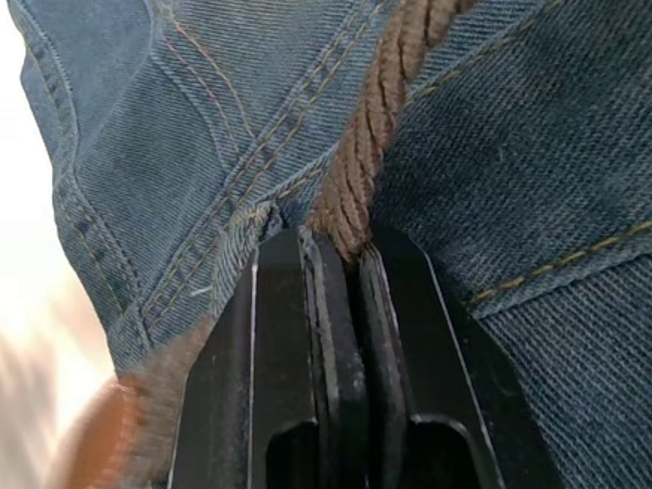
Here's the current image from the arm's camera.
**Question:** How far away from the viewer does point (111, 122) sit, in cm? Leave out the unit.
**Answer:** 17.5

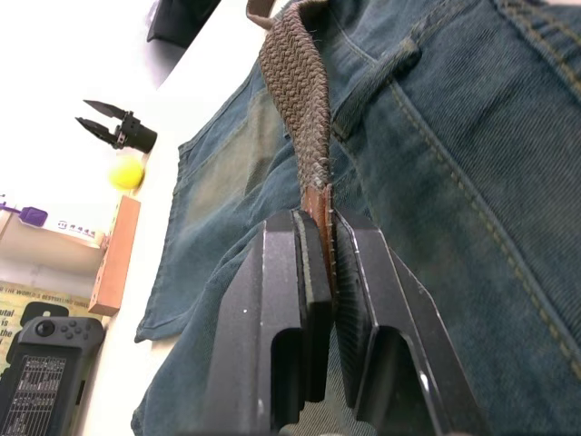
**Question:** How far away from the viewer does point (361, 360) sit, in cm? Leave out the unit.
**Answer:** 6.3

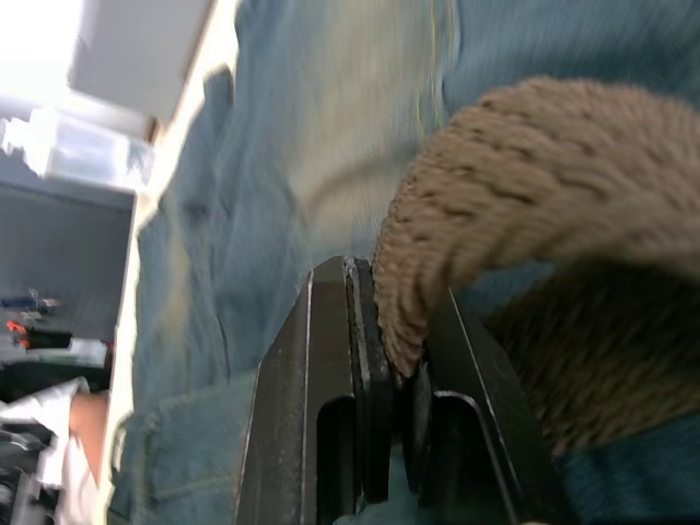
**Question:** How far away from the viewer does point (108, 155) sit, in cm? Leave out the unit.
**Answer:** 54.9

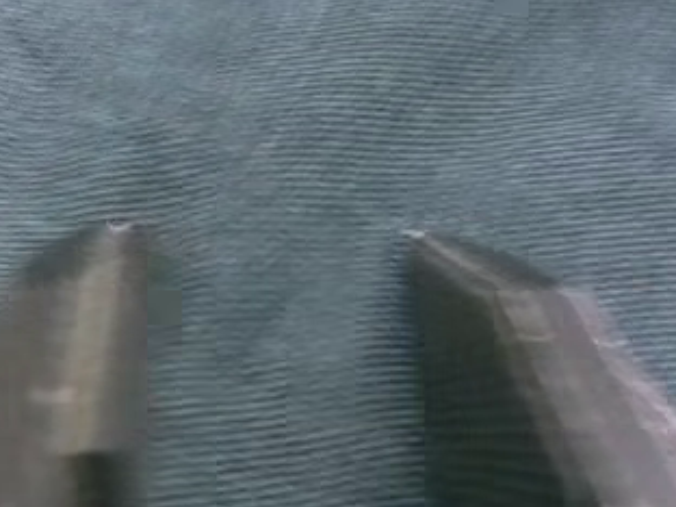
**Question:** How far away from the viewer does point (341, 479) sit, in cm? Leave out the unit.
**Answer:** 9.2

